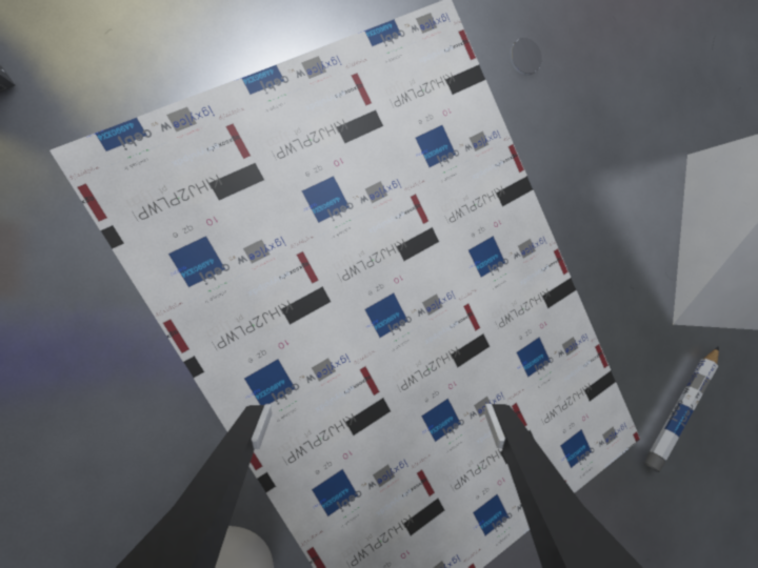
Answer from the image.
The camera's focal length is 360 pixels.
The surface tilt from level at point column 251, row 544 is 83°.
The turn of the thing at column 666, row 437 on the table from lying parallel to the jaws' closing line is 53°.
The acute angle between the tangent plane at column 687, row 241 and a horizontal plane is 90°.
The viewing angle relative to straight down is 15°.
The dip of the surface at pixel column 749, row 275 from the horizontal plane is 33°.
